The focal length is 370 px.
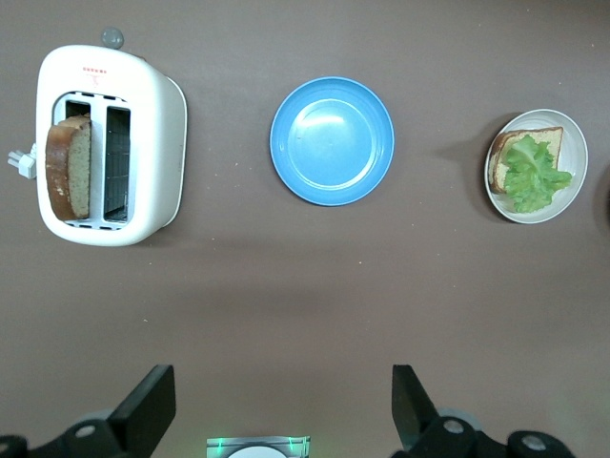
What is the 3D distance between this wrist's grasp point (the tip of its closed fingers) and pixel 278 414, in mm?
606

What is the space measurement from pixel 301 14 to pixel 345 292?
1.502ft

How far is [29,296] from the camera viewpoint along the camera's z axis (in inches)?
23.09

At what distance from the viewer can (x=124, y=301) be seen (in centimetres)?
61.0

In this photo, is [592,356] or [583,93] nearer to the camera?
[583,93]

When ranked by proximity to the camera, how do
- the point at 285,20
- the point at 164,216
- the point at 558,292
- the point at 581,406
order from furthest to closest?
the point at 581,406 > the point at 558,292 > the point at 285,20 > the point at 164,216

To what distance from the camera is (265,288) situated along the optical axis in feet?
2.105

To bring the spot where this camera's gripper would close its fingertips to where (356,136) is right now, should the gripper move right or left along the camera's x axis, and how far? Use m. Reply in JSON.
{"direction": "right", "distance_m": 0.089}

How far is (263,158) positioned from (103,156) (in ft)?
0.797

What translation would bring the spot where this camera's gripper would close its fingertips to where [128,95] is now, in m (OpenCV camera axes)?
(-0.188, -0.213, 0.239)

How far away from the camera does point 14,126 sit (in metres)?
0.532

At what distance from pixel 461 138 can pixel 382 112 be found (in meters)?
0.160

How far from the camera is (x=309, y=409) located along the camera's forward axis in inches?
27.78

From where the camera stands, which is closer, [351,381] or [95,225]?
[95,225]

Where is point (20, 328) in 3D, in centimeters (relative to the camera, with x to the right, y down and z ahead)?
(-46.8, 15.5, 59.5)

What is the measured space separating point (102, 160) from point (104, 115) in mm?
49

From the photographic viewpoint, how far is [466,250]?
683 mm

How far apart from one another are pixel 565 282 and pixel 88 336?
89.3 centimetres

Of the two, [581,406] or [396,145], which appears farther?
[581,406]

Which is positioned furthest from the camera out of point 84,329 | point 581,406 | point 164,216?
point 581,406

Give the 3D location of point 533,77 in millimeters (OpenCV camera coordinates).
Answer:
(388, -268, 631)

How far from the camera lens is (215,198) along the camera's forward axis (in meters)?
0.597

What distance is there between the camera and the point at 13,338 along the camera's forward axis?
0.597 m

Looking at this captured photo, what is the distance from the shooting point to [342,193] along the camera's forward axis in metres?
0.612

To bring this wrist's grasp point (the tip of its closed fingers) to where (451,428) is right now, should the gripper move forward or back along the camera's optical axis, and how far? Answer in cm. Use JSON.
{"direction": "back", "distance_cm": 6.2}

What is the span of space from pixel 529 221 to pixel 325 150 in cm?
39.9

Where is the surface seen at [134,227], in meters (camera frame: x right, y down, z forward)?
(-0.204, -0.006, 0.432)
